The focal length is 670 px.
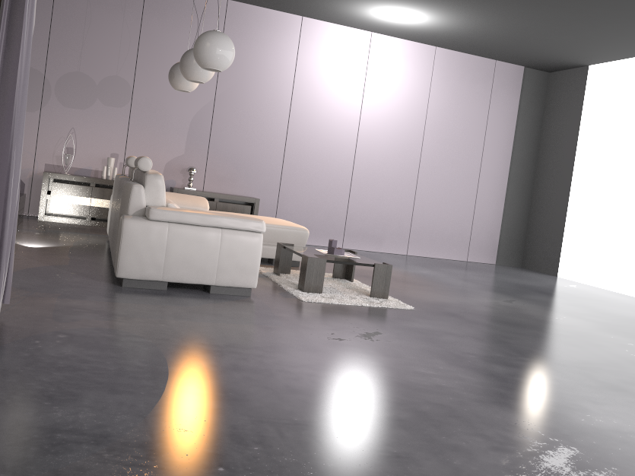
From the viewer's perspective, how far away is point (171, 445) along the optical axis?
2.02 metres

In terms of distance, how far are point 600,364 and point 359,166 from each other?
5703 millimetres

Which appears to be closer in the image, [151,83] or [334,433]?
[334,433]

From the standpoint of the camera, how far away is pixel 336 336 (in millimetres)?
3770

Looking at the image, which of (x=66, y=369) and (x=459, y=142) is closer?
(x=66, y=369)

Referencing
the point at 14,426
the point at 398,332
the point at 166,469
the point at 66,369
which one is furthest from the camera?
the point at 398,332

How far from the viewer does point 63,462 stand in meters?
1.82

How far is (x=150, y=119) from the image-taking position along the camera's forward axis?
8.35 metres

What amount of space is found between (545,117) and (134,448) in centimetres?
937

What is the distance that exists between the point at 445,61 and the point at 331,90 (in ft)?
5.88

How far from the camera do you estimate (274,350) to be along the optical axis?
10.7 ft

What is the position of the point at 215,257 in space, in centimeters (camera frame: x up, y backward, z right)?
(-13, -451, -68)

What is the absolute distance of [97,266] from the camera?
5.07 metres

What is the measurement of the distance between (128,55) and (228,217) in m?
4.54

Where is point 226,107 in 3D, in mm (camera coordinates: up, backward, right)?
(1674, -8620, -1169)

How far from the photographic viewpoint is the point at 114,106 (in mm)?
8199

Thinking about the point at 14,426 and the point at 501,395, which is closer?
the point at 14,426

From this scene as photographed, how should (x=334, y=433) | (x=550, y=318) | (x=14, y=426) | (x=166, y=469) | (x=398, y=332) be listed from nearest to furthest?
(x=166, y=469) < (x=14, y=426) < (x=334, y=433) < (x=398, y=332) < (x=550, y=318)

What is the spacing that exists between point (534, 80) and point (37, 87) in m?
6.92

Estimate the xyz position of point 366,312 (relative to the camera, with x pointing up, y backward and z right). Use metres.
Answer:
(-0.51, -4.66, 0.34)

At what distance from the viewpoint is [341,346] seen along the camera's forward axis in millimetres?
3549

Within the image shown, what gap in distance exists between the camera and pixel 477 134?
9.80m

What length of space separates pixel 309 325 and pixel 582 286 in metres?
5.77
